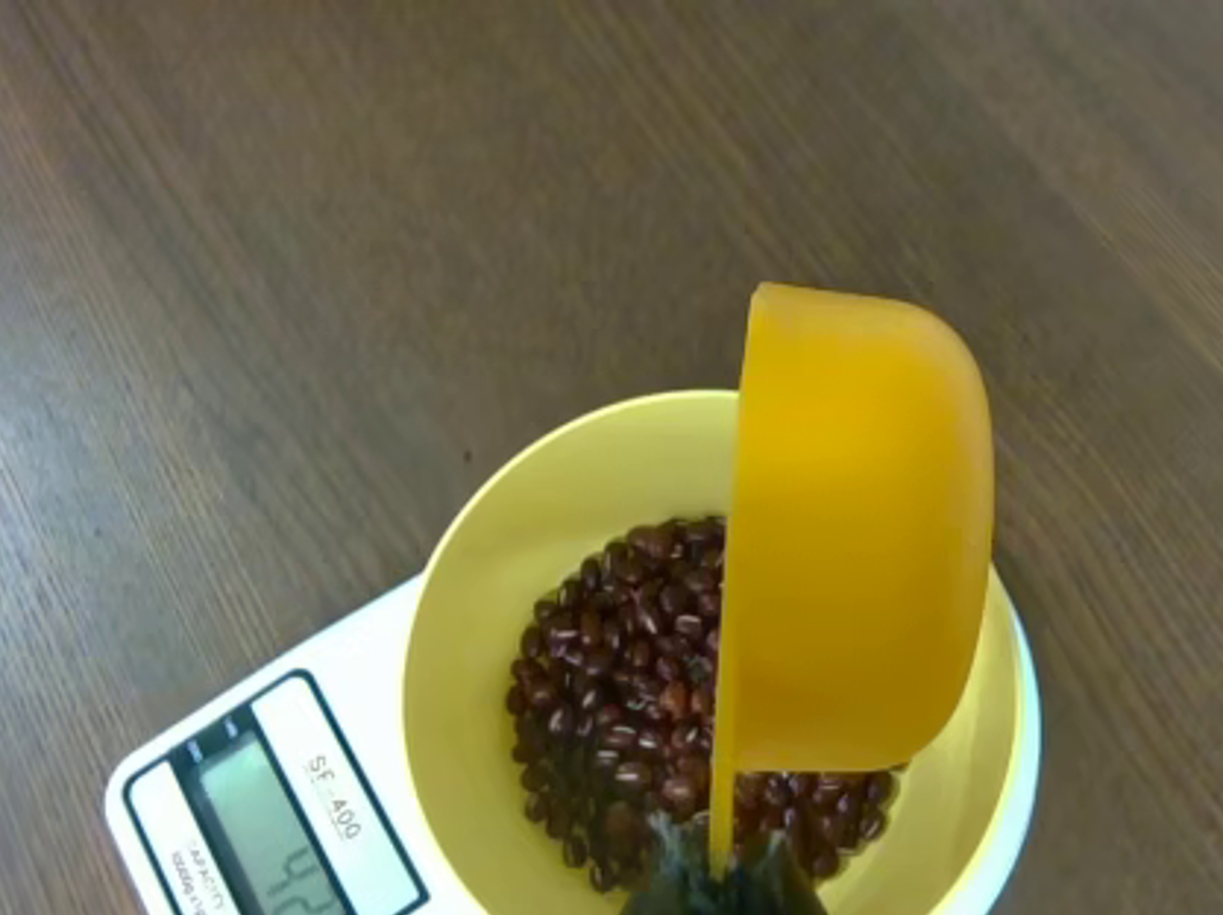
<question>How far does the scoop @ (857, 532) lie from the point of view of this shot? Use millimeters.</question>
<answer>About 106 mm.</answer>
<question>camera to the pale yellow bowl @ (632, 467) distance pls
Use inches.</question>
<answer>About 8.4 in.</answer>
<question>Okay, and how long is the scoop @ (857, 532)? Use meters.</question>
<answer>About 0.059 m.</answer>
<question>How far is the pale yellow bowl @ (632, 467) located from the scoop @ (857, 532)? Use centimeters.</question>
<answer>About 11.5 cm.</answer>
